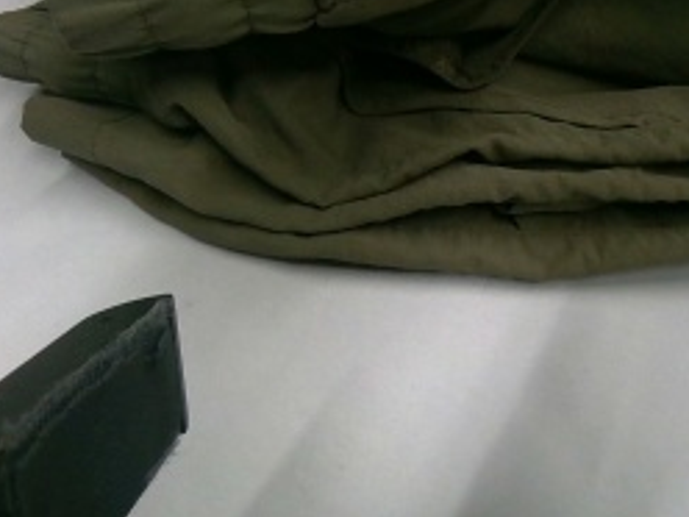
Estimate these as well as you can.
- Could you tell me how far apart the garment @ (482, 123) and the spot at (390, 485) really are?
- Close to 10.0 centimetres.
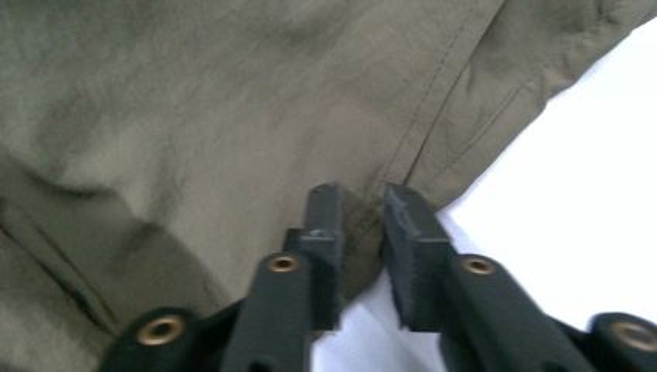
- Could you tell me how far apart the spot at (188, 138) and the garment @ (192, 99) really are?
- Close to 1.5 centimetres.
